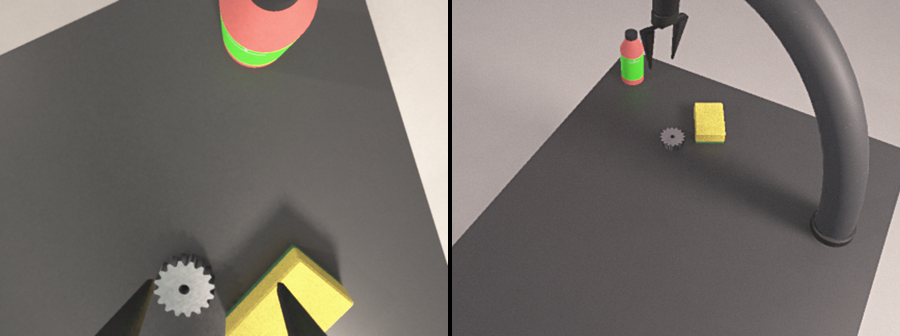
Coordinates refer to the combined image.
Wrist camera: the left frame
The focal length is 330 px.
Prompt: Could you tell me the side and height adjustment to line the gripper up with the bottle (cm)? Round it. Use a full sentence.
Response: To face the bottle head-on, the hand should translate 2 cm to the right and 12 cm up.

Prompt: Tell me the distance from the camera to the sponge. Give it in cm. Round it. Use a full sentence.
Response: The distance from the camera to the sponge is 28 cm.

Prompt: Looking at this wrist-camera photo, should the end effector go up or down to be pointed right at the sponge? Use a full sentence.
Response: Judging by the wrist camera, the tool tip reaches alignment with the sponge by moving down.

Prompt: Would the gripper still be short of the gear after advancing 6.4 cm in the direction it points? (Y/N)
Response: Y

